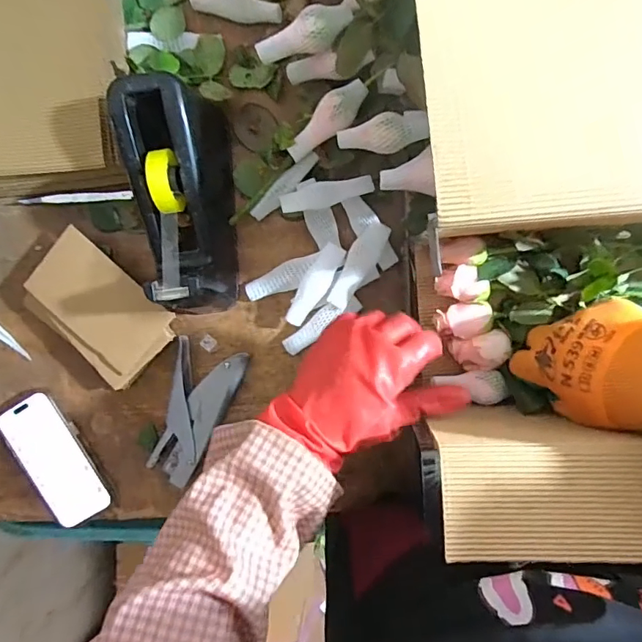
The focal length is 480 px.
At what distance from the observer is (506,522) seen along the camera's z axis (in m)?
0.29

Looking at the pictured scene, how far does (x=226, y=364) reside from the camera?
0.48 metres

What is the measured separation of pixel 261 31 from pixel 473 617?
51.3cm

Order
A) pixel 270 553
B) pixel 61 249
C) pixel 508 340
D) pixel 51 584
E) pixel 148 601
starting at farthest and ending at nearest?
pixel 51 584 > pixel 61 249 > pixel 508 340 > pixel 270 553 > pixel 148 601

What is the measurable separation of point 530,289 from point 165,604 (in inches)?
13.62

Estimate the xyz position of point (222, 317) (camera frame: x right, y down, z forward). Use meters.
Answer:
(-0.103, -0.003, 0.500)

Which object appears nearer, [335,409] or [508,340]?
[335,409]

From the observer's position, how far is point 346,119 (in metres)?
0.42

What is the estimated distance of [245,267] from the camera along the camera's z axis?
49.9 cm

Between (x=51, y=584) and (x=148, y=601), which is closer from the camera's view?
(x=148, y=601)

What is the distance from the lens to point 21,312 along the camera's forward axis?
1.725 ft

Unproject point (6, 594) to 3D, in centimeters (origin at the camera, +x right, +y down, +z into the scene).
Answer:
(-55.9, 48.7, 85.2)

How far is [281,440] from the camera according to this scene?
0.33m

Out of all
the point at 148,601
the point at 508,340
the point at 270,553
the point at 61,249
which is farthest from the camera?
the point at 61,249

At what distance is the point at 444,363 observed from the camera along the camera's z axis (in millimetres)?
413

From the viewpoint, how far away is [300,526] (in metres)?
0.36

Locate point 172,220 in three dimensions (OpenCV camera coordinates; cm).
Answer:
(-13.0, -8.8, 41.9)

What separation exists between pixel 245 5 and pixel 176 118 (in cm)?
15.5

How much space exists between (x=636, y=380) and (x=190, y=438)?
391 millimetres

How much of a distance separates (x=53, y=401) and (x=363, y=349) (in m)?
0.36

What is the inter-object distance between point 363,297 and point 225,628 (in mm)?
303

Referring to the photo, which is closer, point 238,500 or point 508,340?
point 238,500

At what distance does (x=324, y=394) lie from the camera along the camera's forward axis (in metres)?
0.35
